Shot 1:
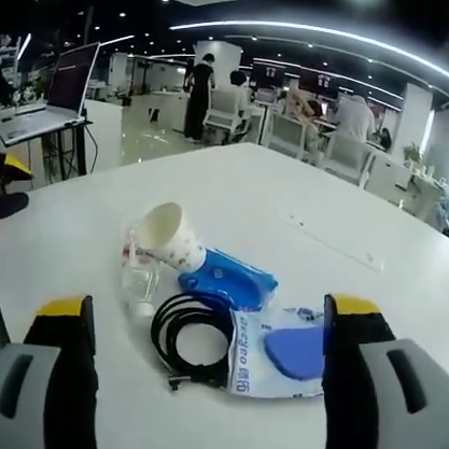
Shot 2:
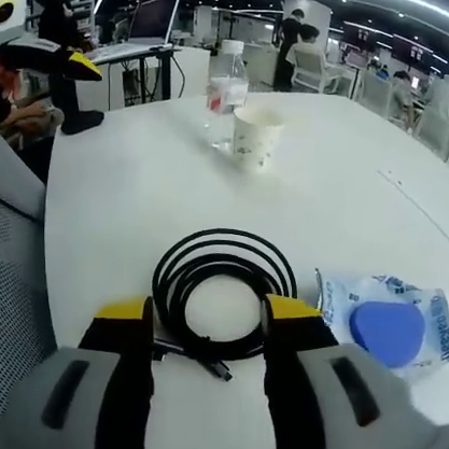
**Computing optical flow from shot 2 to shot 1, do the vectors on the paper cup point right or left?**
left

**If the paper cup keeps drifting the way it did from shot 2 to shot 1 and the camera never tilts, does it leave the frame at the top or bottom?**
bottom

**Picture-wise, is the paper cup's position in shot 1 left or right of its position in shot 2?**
left

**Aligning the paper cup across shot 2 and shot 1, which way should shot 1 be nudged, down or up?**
up

